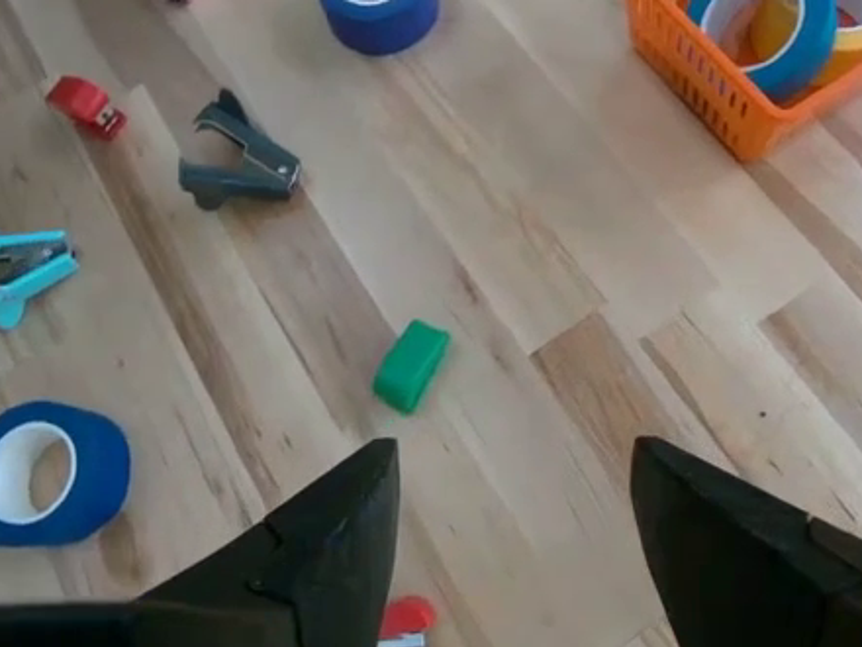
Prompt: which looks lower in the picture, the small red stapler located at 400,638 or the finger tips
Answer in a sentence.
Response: In the picture, the small red stapler located at 400,638 appears lower than the finger tips.

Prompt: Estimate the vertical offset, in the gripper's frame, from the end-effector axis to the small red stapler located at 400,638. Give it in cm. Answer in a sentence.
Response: In the gripper frame, the vertical correction needed to align with the small red stapler located at 400,638 is 14 cm down.

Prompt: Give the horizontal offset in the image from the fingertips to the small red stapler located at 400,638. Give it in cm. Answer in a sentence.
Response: The side-to-side move that centers the gripper on the small red stapler located at 400,638 is 4 cm left.

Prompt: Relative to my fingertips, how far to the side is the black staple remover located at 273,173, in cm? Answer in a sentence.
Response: The left/right gap between the gripper fingers and the black staple remover located at 273,173 measures 10 cm left.

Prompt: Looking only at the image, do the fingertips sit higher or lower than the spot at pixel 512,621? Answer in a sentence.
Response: The fingertips are higher in the image.

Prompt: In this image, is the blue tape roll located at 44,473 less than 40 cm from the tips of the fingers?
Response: yes

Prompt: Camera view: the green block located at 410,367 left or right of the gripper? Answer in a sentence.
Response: To line up with the green block located at 410,367, the gripper must shift left.

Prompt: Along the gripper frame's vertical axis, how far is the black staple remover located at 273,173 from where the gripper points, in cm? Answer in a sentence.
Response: The up/down offset of the black staple remover located at 273,173 from the tool axis, in the gripper's own frame, is 3 cm up.

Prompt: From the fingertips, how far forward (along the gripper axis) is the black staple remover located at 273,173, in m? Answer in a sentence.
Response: Projected onto the approach axis, the distance from the fingertips to the black staple remover located at 273,173 comes to 0.22 m.

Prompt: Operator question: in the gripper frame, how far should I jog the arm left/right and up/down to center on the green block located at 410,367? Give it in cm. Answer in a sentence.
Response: The in-plane displacement from the gripper axis to the green block located at 410,367 amounts to 3 cm left and 4 cm down.

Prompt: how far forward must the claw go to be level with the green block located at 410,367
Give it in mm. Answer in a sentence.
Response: The fingertips would draw level with the green block located at 410,367 after a forward move of 154 mm.

